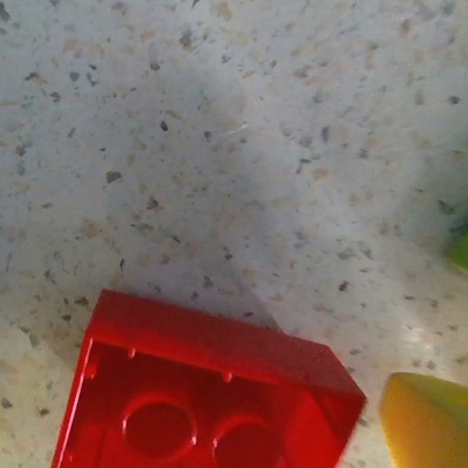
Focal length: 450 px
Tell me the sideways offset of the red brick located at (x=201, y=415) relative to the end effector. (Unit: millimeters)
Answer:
3 mm right
